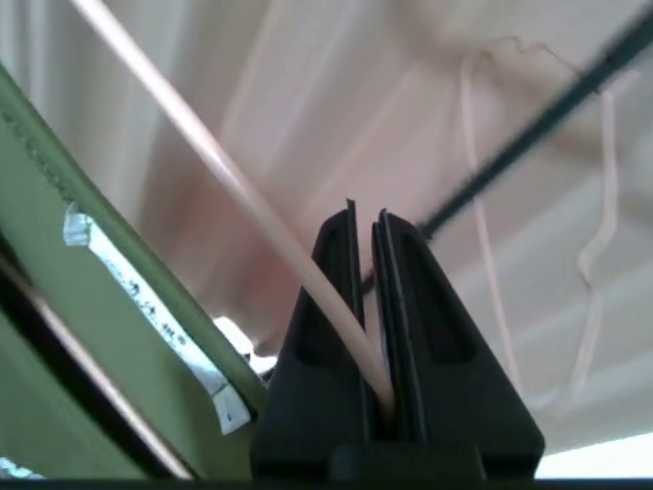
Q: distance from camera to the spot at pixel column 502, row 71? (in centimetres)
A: approx. 52.3 cm
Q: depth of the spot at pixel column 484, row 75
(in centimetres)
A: approx. 53.1 cm
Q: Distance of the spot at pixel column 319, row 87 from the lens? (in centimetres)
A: approx. 59.3 cm
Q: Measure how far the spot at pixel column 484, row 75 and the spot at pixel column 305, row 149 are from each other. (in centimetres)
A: approx. 27.6 cm
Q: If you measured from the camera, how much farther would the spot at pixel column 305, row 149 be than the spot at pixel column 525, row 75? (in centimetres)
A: approx. 15.4 cm
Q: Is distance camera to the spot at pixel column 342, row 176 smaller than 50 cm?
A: no
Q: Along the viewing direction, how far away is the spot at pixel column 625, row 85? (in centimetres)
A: approx. 51.5 cm
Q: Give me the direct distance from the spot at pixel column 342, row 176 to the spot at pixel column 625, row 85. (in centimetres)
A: approx. 39.0 cm
